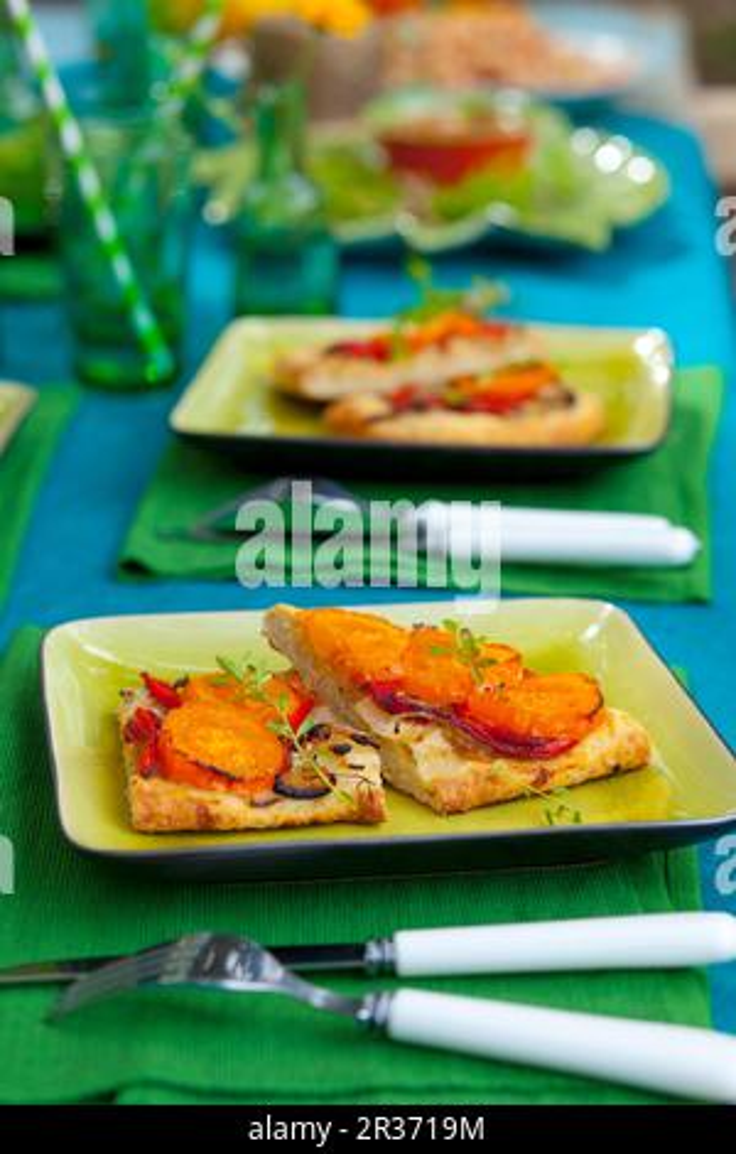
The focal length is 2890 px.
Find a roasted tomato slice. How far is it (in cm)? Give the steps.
Position in the image: (536, 713)
Opposite edges: (460, 718), (602, 705)
Span in pixels = √((602 − 460)² + (718 − 705)²) = 143 px
Real span ≈ 4.8 cm
Depth = focal length × real span ÷ span in pixels = 2890 × 4.8 ÷ 143 = 97.0 cm
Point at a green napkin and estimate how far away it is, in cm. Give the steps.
Position in the image: (597, 492)
Opposite edges: (131, 531), (705, 497)
Span in pixels = √((705 − 131)² + (531 − 497)²) = 575 px
Real span ≈ 25.2 cm
Depth = focal length × real span ÷ span in pixels = 2890 × 25.2 ÷ 575 = 126.7 cm
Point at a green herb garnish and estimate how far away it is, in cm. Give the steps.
Position in the image: (464, 649)
Opposite edges: (442, 624), (486, 669)
Span in pixels = √((486 − 442)² + (669 − 624)²) = 63 px
Real span ≈ 2.1 cm
Depth = focal length × real span ÷ span in pixels = 2890 × 2.1 ÷ 63 = 96.3 cm
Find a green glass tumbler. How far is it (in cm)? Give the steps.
Position in the image: (145, 234)
Opposite edges: (116, 389), (143, 106)
Span in pixels = √((143 − 116)² + (389 − 106)²) = 284 px
Real span ≈ 13.9 cm
Depth = focal length × real span ÷ span in pixels = 2890 × 13.9 ÷ 284 = 141.4 cm
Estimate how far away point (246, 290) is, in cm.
151.0
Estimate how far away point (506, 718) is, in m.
0.959
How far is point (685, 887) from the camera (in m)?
0.940
